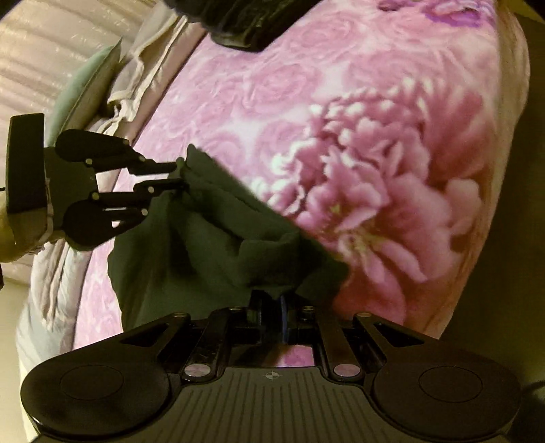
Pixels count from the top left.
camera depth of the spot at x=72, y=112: 46 centimeters.
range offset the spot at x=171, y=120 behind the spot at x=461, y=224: 32 centimeters.
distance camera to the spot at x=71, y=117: 46 centimeters.
